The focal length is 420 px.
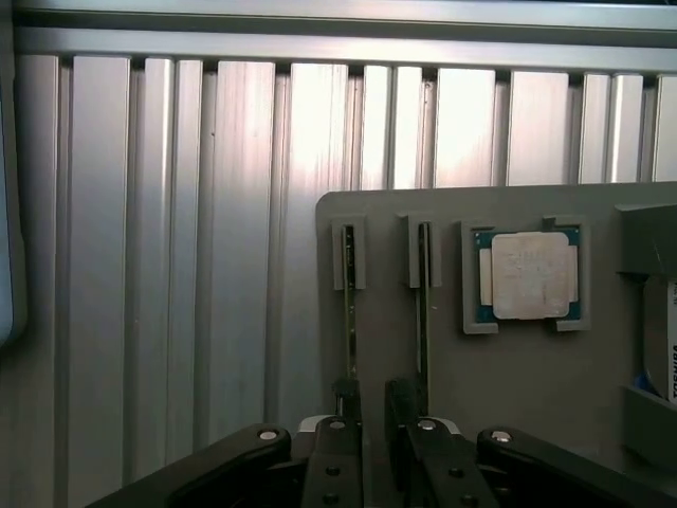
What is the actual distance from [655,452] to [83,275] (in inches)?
12.13

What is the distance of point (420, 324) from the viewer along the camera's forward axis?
208mm

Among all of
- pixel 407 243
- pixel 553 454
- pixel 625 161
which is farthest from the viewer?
pixel 625 161

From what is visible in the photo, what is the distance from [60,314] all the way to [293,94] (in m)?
0.18

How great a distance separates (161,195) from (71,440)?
14.7 cm

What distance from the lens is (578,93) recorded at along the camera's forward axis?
226mm

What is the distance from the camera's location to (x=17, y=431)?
0.23 meters

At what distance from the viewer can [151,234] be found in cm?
22.9

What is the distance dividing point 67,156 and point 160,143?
54 millimetres

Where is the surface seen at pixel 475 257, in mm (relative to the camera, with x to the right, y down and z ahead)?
(69, -1, 208)

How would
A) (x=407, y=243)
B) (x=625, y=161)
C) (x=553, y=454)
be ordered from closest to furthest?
(x=553, y=454)
(x=407, y=243)
(x=625, y=161)

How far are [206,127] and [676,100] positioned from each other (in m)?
0.26

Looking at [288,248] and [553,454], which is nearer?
[553,454]

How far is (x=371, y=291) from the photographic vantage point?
21.9 centimetres

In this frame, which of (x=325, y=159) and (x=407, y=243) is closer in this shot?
(x=407, y=243)

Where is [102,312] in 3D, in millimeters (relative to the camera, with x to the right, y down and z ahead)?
(-131, 30, 230)

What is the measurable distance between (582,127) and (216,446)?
237 millimetres

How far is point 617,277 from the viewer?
21.8 cm

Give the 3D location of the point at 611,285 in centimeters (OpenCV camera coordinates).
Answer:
(14.5, 1.4, 21.8)

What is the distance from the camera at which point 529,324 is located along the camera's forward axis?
8.61 inches

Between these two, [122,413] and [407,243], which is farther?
[122,413]

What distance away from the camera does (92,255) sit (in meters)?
0.23

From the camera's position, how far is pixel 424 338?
0.20m
